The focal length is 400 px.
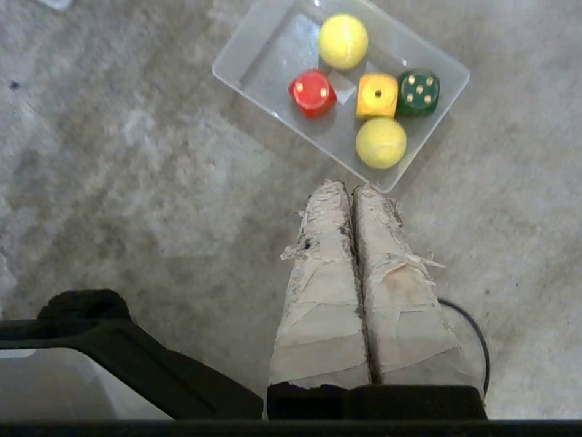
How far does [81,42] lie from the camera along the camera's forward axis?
0.585 m

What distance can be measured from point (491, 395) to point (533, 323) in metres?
0.120

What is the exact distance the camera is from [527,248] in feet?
1.731

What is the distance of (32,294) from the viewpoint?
23.94 inches

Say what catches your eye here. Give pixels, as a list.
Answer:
- clear box (241, 62)

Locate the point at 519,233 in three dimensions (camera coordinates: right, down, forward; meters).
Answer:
(0.318, 0.021, 0.528)

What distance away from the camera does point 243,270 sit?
57.1 cm

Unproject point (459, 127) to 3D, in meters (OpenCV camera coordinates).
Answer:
(0.232, -0.126, 0.530)

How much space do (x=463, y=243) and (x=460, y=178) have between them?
92 millimetres

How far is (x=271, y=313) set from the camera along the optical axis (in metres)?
0.570

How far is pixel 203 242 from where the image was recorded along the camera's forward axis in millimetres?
576

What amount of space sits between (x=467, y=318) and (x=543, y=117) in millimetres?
298

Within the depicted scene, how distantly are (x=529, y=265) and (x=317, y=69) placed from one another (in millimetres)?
404

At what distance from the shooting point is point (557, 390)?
53.6cm

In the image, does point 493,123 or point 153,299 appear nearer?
point 493,123

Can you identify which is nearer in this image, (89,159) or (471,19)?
(471,19)

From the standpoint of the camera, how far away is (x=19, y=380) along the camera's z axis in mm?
335

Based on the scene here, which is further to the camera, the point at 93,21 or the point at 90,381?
the point at 93,21
